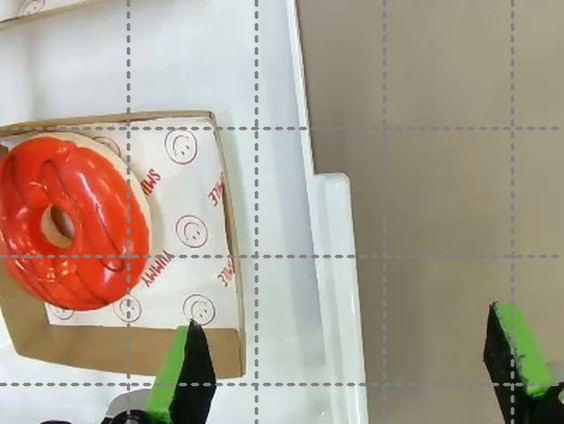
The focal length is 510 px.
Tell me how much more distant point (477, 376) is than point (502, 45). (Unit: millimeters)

roughly 47mm

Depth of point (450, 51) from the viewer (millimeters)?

roughly 228mm

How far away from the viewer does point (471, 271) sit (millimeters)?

roughly 257mm

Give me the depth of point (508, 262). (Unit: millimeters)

roughly 256mm

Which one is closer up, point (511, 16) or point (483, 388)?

point (511, 16)

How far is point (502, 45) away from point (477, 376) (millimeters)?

roughly 185mm

